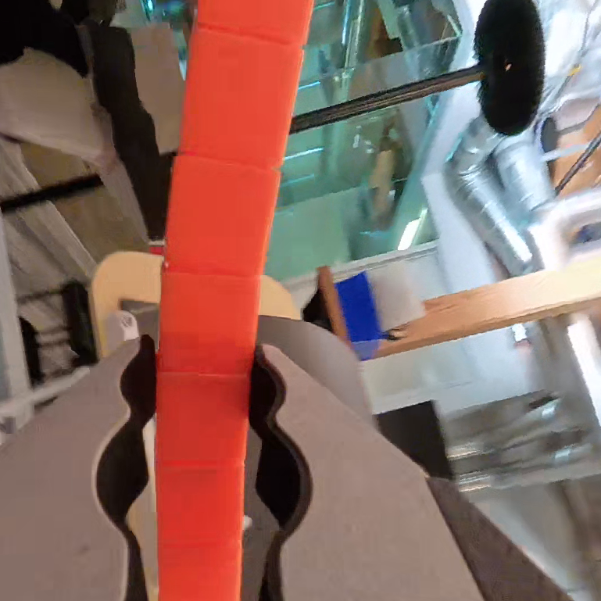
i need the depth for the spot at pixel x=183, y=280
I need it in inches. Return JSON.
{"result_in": 4.9}
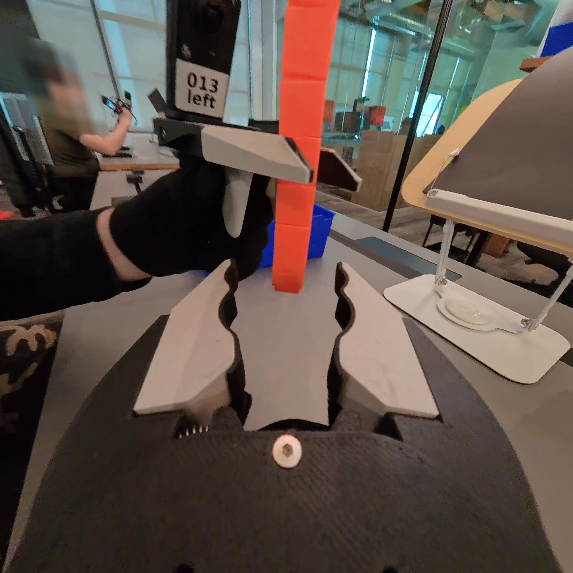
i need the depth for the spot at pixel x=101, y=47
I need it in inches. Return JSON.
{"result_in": 135.0}
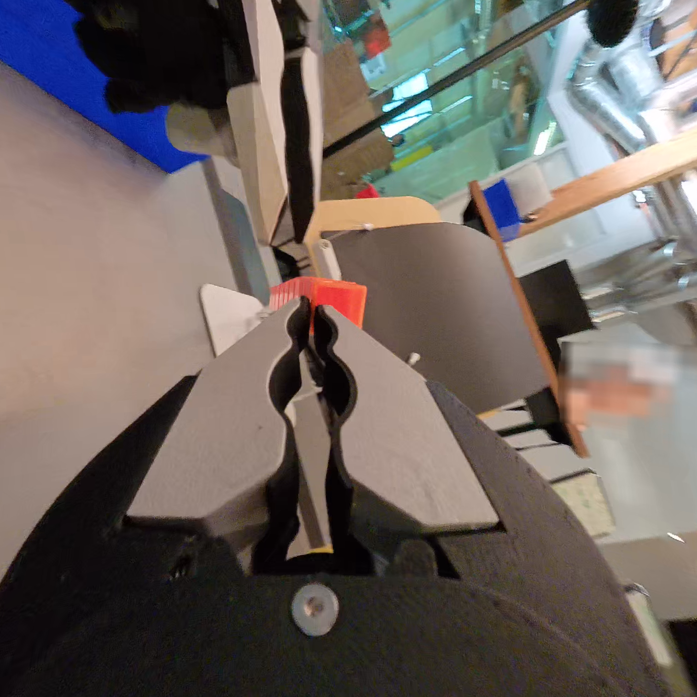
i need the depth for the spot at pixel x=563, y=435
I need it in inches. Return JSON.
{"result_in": 67.3}
